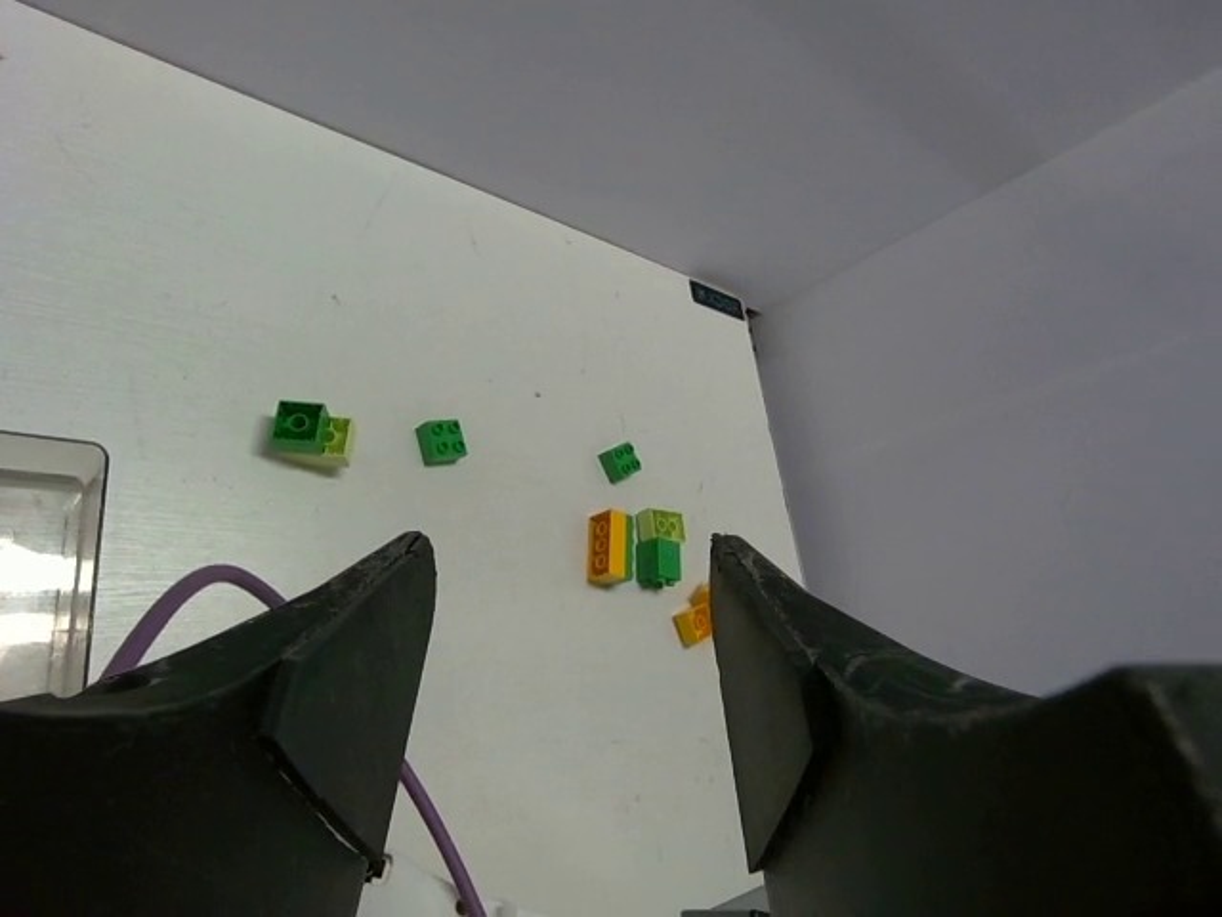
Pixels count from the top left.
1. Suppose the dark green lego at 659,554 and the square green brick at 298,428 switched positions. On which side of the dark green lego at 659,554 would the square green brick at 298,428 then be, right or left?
Right
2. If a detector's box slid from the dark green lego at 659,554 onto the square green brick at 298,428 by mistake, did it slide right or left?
Left
